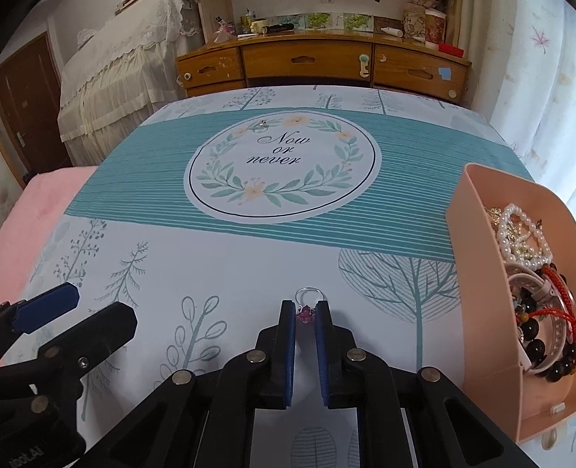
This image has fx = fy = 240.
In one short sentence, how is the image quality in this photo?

The image is evenly lit and mostly clear, though fine details are a little soft.

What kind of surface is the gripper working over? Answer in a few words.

A tabletop with a printed covering

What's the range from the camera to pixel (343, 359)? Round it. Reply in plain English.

The camera sees pixel (343, 359) at a depth of 0.07 metres.

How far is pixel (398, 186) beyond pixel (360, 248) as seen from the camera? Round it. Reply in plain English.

With pixel (360, 248) set to zero depth, pixel (398, 186) sits at 0.03 metres.

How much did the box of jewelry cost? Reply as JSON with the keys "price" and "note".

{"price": null, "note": "The photo doesn't show what the box of jewelry cost, so I can't tell."}

